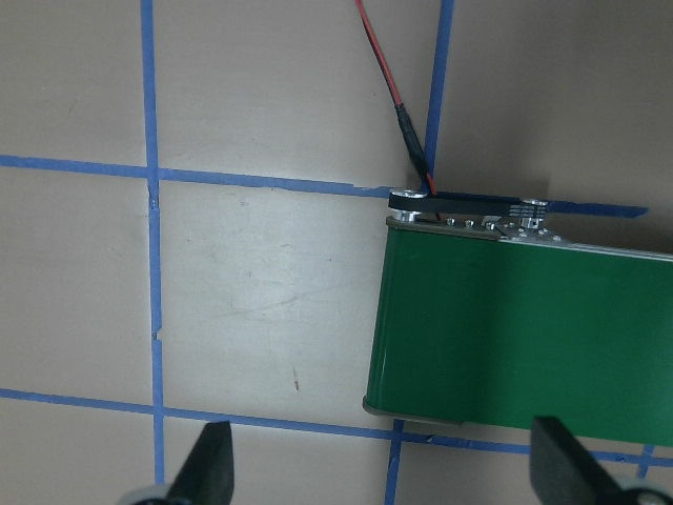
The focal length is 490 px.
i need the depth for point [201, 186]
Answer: 16.9 in
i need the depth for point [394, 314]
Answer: 14.6 in
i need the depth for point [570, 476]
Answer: 4.7 in
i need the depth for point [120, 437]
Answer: 19.9 in
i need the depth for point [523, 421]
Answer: 15.2 in
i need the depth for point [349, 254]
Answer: 17.2 in
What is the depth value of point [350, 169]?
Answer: 16.4 in
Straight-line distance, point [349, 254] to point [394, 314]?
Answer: 3.5 in
